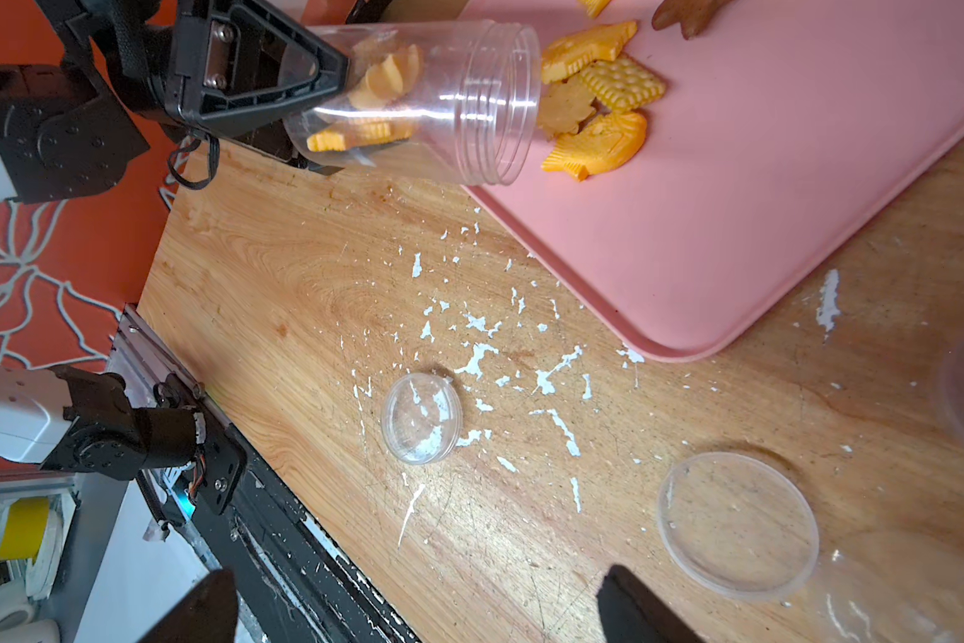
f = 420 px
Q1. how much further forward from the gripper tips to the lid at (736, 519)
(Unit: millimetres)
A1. 96 millimetres

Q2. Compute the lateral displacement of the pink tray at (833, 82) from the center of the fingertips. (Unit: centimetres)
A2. right by 20.8 centimetres

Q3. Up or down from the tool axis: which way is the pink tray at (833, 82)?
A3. up

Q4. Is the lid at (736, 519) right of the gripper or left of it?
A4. right

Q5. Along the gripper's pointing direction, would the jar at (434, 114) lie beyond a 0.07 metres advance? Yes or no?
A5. yes

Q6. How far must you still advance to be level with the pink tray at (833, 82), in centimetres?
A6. 18.7 centimetres

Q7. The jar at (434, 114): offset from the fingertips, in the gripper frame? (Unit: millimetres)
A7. right by 5 millimetres / up by 91 millimetres / forward by 158 millimetres

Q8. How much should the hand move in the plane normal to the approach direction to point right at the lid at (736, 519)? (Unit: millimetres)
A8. right by 161 millimetres / down by 81 millimetres

